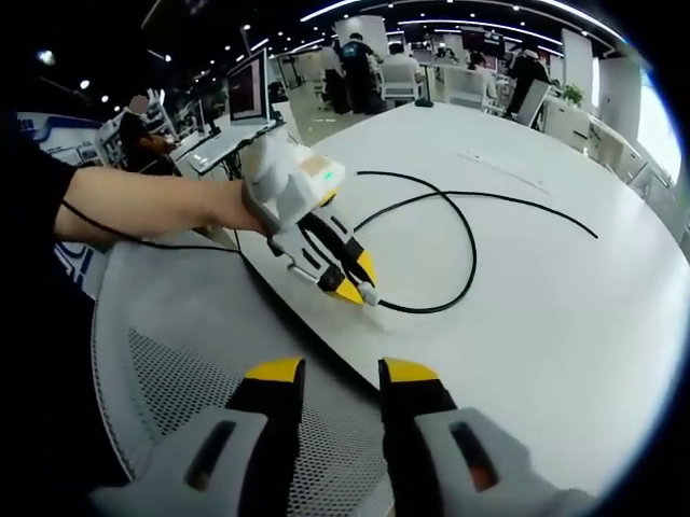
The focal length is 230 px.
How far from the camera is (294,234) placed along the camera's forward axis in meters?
0.216

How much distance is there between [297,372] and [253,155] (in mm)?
144

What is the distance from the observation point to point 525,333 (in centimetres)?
22.5

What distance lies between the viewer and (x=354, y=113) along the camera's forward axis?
3.147 meters

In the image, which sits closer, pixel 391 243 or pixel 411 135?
pixel 391 243

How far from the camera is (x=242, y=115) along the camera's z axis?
610mm

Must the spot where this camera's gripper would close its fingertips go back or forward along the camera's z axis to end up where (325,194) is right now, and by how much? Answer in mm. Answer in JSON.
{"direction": "forward", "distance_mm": 41}

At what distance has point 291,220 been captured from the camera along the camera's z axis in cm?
17.3

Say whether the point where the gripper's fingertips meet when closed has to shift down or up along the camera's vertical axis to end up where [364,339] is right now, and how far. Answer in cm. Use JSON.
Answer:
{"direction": "down", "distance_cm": 3.9}

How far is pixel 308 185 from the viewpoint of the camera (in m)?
0.158

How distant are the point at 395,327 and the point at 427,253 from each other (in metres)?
0.133

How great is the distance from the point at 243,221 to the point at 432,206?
13.52 inches

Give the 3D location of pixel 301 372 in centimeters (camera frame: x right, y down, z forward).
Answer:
(-2.0, 5.1, 9.5)

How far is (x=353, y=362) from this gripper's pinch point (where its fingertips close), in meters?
0.150

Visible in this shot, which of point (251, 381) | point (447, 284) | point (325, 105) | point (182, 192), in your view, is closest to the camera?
point (251, 381)

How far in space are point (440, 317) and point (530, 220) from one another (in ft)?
0.979

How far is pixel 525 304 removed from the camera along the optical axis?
25.0 centimetres

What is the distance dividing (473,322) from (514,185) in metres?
0.381

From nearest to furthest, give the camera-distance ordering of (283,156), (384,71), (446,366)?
(283,156), (446,366), (384,71)

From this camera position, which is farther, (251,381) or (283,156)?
(283,156)

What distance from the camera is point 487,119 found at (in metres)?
0.719

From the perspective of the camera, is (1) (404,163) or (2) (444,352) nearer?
(2) (444,352)

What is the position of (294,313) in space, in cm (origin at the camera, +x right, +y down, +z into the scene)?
(-7.7, 8.1, 33.6)

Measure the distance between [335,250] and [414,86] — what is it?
2.736 m

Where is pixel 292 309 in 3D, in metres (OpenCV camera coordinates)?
(-0.078, 0.072, 0.326)

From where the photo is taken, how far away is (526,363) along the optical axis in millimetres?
201

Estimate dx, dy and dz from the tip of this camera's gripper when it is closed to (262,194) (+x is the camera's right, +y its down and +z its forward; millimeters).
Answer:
(-67, -112, 35)
